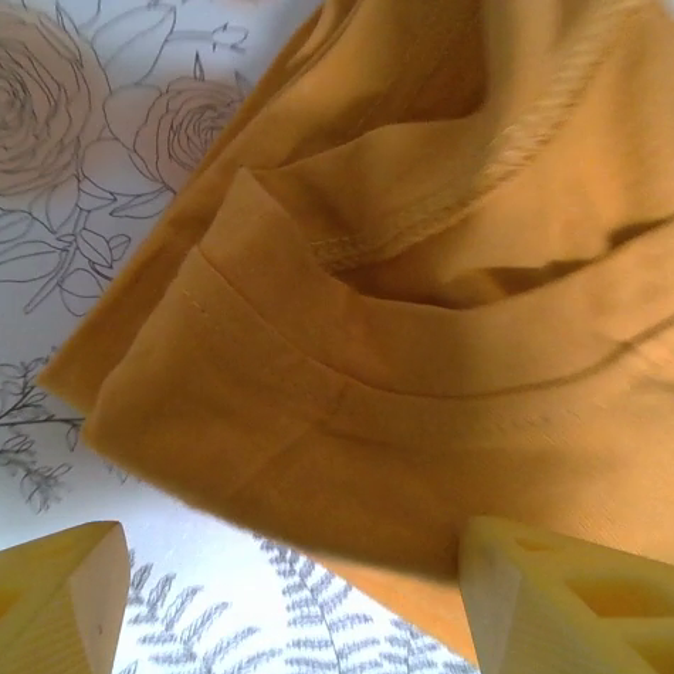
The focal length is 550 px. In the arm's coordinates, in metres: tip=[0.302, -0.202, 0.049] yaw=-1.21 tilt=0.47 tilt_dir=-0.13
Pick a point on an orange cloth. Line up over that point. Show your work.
Orange cloth: at (494, 334)
Going straight down, the gripper lands at: (285, 530)
Gap right in the image ≈ 0.039 m
Gap up in the image ≈ 0.035 m
Image right, in the arm's axes = (cos(yaw), sin(yaw)) = (cos(-1.21), sin(-1.21)) = (0.353, -0.936)
Image up, in the arm's axes = (-sin(yaw), cos(yaw)) = (0.936, 0.353)
Move = gap right * image right + gap up * image up = 0.039 * (0.353, -0.936) + 0.035 * (0.936, 0.353) = (0.047, -0.024) m
Goal = tip + move = (0.302, -0.202) + (0.047, -0.024) = (0.349, -0.226) m
Distance to move = sqrt(0.047^2 + (-0.024)^2) = 0.053 m
Lined up before moving (within 0.02 m)? 0.053 >= 0.02, so no
